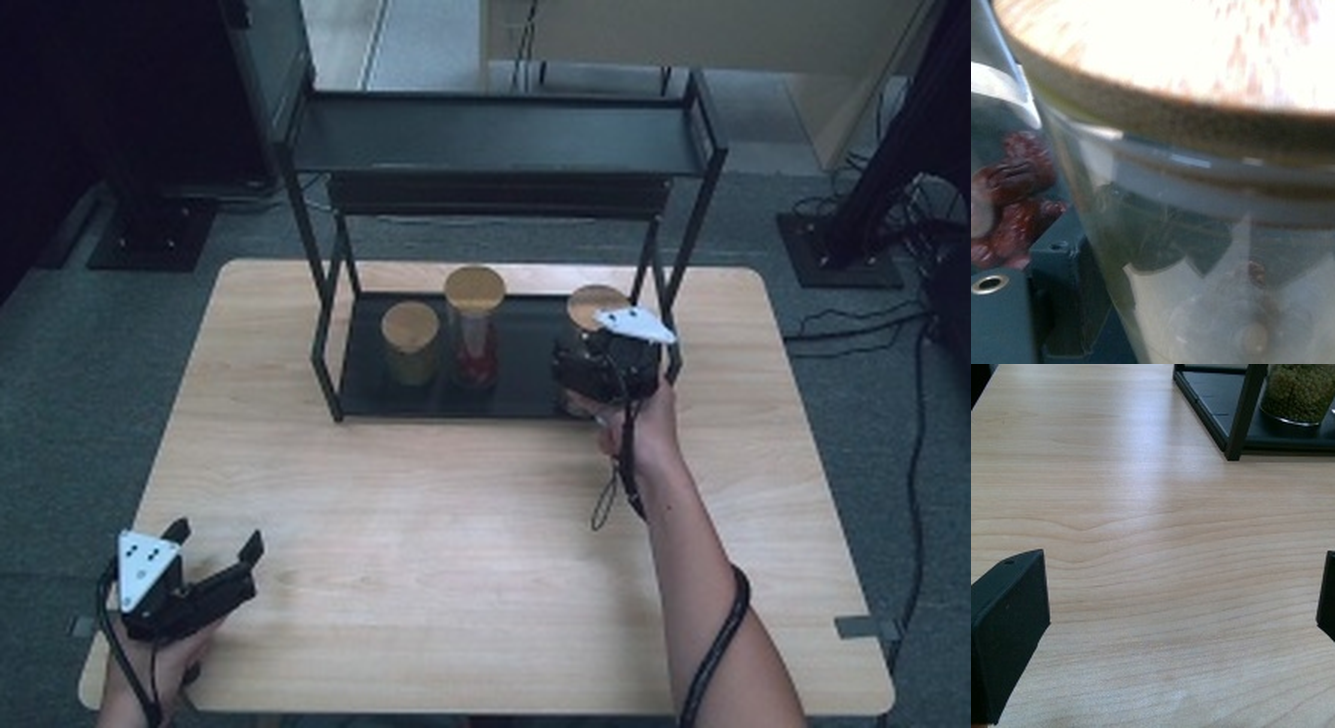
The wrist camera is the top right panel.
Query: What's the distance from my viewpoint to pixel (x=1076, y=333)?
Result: 77 millimeters, roughly.
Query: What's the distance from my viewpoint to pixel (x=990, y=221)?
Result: 176 millimeters, roughly.
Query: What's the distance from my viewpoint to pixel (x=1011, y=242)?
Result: 186 millimeters, roughly.
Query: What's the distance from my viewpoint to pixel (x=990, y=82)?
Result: 150 millimeters, roughly.
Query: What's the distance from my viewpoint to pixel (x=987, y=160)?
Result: 162 millimeters, roughly.
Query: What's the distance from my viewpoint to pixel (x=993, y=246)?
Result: 188 millimeters, roughly.
